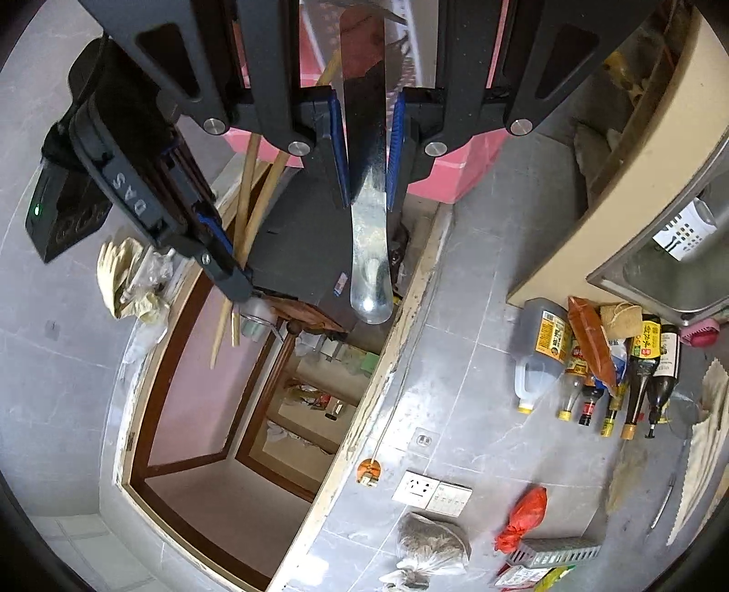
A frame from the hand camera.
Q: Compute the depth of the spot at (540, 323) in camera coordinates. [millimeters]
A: Looks like 517 millimetres.
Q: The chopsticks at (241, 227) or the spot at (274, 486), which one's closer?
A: It looks like the chopsticks at (241, 227) is nearer.
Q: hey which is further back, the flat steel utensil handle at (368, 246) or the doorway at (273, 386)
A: The doorway is deeper.
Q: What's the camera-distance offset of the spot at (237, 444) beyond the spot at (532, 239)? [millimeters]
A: Depth difference is 924 millimetres.
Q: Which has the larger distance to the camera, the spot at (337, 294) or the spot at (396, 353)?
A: The more distant is the spot at (337, 294).
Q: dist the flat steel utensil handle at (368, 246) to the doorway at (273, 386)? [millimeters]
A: 1977 millimetres or so.
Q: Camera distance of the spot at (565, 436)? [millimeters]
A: It's roughly 485 millimetres from the lens.
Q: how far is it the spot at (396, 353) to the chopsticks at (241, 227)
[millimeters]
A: roughly 554 millimetres
